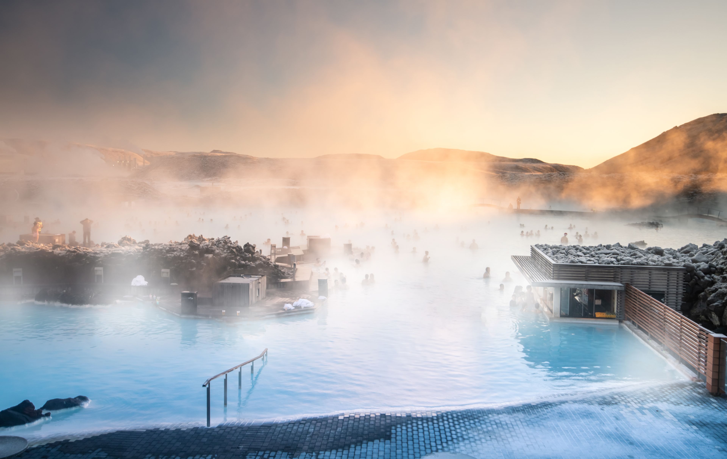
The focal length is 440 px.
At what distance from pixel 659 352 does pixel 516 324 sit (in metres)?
4.22

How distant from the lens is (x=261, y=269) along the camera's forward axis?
55.6ft

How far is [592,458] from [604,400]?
6.64 ft

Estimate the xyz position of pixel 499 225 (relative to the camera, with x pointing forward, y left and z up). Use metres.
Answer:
(46.41, -14.25, 0.44)

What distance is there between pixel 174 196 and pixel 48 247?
4322 cm

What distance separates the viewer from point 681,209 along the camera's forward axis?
53906mm

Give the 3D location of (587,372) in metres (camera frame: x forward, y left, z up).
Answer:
(9.59, -4.85, -3.11)

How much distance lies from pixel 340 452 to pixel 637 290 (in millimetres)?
9393

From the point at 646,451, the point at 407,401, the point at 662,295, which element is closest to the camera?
the point at 646,451

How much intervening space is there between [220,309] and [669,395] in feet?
36.5

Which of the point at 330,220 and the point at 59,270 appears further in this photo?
the point at 330,220

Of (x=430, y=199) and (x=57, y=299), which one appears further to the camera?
(x=430, y=199)

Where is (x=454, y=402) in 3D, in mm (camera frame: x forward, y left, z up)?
(7965, -1631, -3108)

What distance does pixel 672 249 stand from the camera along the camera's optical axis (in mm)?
16031

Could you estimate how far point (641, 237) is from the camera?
39906 millimetres

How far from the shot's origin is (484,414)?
692 centimetres

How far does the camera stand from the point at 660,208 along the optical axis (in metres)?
55.0

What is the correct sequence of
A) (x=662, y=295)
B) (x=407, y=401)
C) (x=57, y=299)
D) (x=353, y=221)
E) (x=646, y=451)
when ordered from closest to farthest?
(x=646, y=451) < (x=407, y=401) < (x=662, y=295) < (x=57, y=299) < (x=353, y=221)

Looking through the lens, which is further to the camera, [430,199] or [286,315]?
[430,199]

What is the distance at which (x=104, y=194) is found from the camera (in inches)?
2105

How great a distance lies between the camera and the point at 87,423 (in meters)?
7.19

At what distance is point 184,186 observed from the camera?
78562 millimetres

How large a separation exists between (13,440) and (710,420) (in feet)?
32.5
